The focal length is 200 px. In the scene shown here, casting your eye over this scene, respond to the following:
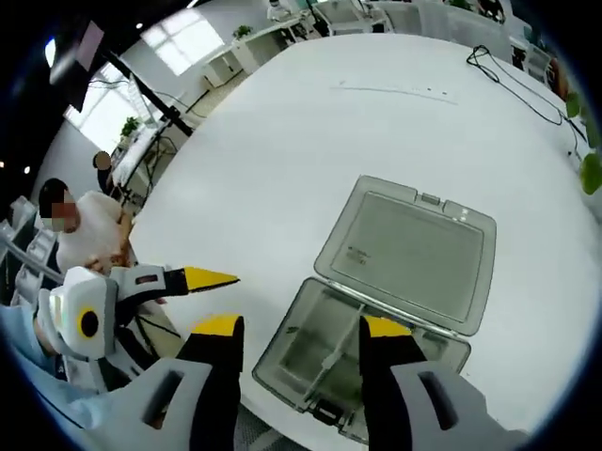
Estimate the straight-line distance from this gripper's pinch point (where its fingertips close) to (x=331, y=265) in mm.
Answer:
64

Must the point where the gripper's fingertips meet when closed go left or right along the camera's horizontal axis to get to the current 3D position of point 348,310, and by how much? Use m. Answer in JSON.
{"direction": "right", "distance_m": 0.043}

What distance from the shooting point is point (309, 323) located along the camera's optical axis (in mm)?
192

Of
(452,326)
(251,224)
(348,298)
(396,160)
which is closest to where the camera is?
(452,326)

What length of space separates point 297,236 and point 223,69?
15.911 ft

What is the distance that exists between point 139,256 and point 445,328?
24.17 inches

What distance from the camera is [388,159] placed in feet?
0.78

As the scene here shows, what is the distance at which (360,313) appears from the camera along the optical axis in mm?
177

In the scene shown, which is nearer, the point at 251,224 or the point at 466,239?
the point at 466,239

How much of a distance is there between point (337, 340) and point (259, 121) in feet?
1.45

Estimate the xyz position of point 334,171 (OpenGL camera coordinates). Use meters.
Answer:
(0.044, 0.079, -0.260)

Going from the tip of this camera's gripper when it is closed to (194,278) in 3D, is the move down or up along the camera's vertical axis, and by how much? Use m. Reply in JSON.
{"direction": "up", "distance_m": 0.020}

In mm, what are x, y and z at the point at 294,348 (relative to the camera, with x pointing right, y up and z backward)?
(-7, -127, -186)

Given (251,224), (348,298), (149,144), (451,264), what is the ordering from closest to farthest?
(451,264) → (348,298) → (251,224) → (149,144)

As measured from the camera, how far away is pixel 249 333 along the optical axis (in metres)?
0.21

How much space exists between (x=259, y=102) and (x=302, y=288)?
0.50 m

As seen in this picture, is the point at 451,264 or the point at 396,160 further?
the point at 396,160

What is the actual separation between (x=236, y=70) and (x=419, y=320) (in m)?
5.14

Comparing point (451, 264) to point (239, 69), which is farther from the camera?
point (239, 69)

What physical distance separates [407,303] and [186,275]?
18.6 centimetres

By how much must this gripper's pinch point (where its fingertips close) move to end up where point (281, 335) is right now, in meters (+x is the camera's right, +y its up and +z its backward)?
(-0.022, -0.034, -0.036)

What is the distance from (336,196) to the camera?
24.4 centimetres

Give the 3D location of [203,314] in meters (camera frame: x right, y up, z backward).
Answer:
(-0.144, -0.124, -0.248)

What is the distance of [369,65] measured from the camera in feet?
1.19

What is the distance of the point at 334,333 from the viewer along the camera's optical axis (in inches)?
7.06

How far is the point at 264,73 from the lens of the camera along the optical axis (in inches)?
22.61

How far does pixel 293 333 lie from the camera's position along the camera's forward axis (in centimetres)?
18.1
